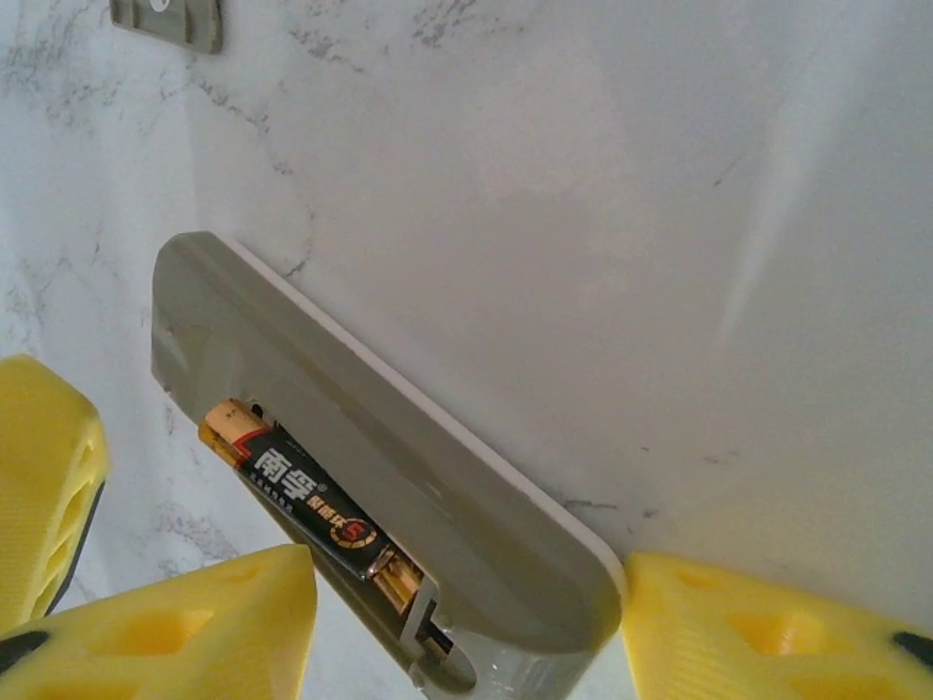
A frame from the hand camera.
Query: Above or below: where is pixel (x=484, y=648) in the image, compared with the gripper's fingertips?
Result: below
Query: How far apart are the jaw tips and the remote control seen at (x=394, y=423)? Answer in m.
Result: 0.028 m
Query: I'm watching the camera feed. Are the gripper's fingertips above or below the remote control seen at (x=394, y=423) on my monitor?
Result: below
